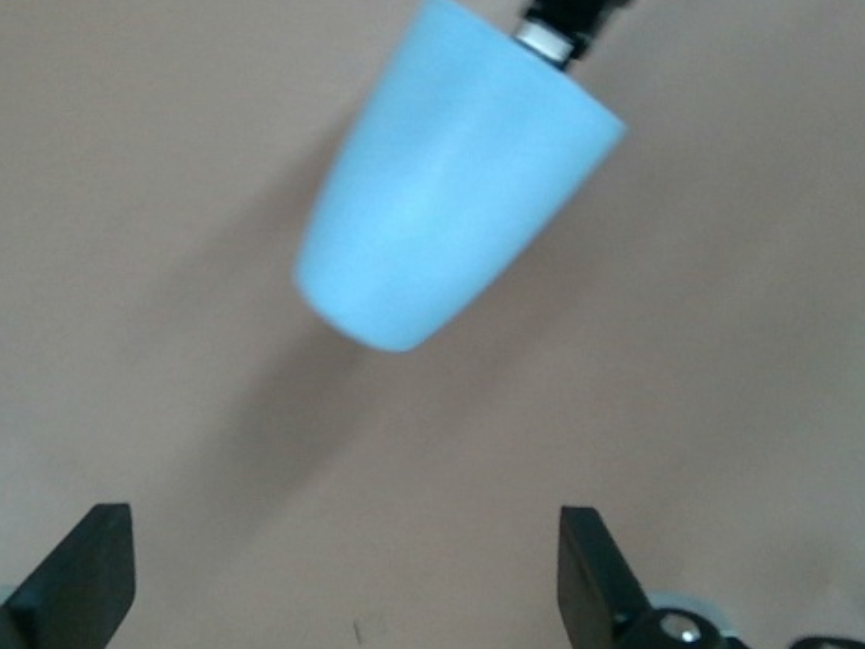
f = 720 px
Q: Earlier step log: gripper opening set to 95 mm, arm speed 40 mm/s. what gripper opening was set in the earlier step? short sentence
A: The gripper opening was set to 95 mm.
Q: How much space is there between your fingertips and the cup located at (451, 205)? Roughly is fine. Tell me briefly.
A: The gap from the gripper tips to the cup located at (451, 205) is around 19 cm.
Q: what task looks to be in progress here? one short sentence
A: Handling a blue cup, possibly passing it between two grippers.
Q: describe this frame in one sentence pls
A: A blue tapered cup, with a black part at its wide end, is tilted over a plain beige surface, with two dark gripper jaws at the bottom edge.
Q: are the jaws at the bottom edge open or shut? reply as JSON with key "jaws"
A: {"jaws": "open"}
